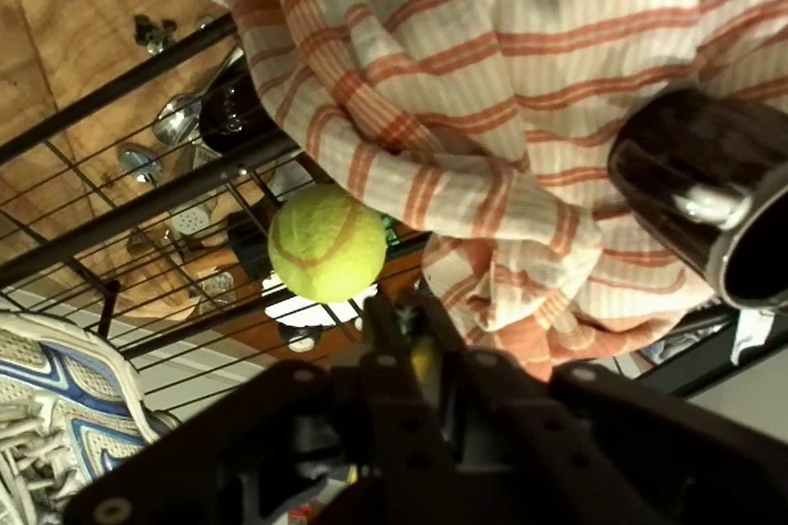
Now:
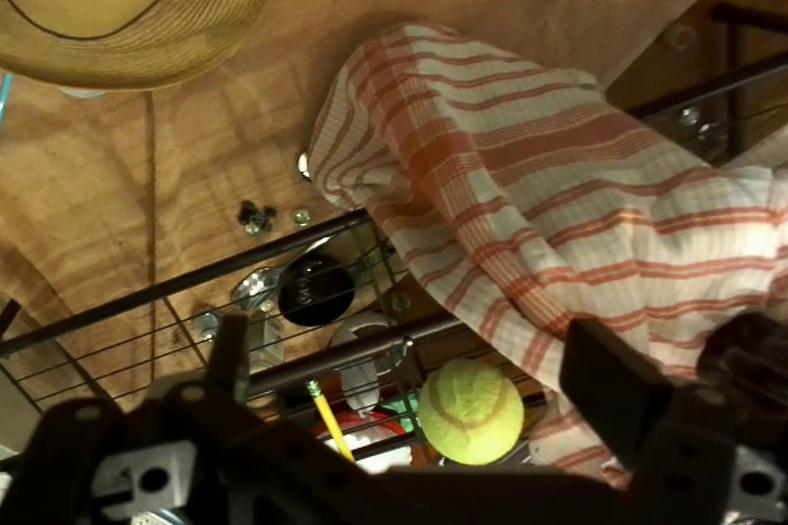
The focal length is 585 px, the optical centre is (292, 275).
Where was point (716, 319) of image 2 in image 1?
[626, 103]
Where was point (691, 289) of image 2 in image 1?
[581, 65]
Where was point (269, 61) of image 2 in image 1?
out of view
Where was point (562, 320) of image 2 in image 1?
[397, 126]
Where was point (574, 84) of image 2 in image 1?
out of view
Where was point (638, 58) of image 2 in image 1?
out of view
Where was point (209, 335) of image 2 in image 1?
[140, 176]
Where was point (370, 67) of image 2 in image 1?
out of view
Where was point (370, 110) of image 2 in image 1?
out of view
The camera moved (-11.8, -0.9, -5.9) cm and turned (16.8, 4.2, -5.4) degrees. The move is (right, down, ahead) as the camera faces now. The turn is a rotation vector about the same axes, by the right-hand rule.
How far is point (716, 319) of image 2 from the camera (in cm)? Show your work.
In image 1: (626, 103)
Lens distortion: small
Without the rotation = (626, 103) rotated by (-16.8, -4.2, 5.4) degrees = (567, 310)
Parallax in x = 567 - 716 = -149 px
Pixels from centre = 567 - 292 = 275 px
Depth = (focal length * move right - pixels from centre * move ahead) / parallax = (585 * (-11.8) - 275 * (-5.9)) / (-149) = (-6903 - (-1622.5)) / (-149) = -5280.5 / (-149) = 35.4 cm
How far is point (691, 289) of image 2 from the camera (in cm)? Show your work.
In image 1: (581, 65)
Lens distortion: small
Without the rotation = (581, 65) rotated by (-16.8, -4.2, 5.4) degrees = (525, 272)
Parallax in x = 525 - 691 = -166 px
Pixels from centre = 525 - 292 = 233 px
Depth = (focal length * move right - pixels from centre * move ahead) / parallax = (585 * (-11.8) - 233 * (-5.9)) / (-166) = (-6903 - (-1374.7)) / (-166) = -5528.3 / (-166) = 33.3 cm
